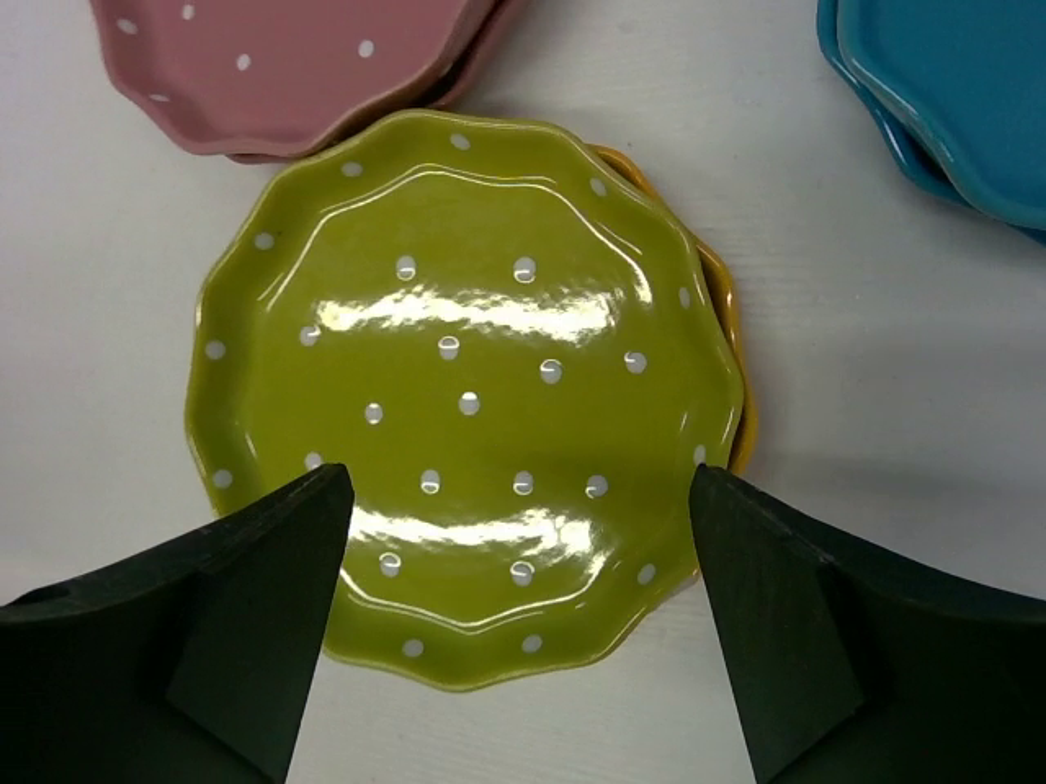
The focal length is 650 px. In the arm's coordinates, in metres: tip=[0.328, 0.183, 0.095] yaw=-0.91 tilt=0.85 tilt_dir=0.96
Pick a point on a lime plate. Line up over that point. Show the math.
Lime plate: at (448, 309)
Spot straight below the gripper: (586, 441)
Offset right in the image ~ -0.046 m
Offset up in the image ~ 0.045 m
Image right, in the arm's axes = (cos(yaw), sin(yaw)) = (cos(-0.91), sin(-0.91)) = (0.614, -0.790)
Image up, in the arm's axes = (-sin(yaw), cos(yaw)) = (0.790, 0.614)
Move = offset right * image right + offset up * image up = -0.046 * (0.614, -0.790) + 0.045 * (0.790, 0.614) = (0.007, 0.064) m
New position = tip + move = (0.328, 0.183) + (0.007, 0.064) = (0.335, 0.247) m
Length of the move = sqrt(0.007**2 + 0.064**2) = 0.064 m
Lined up already (within 0.02 m)? 0.064 >= 0.02, so no
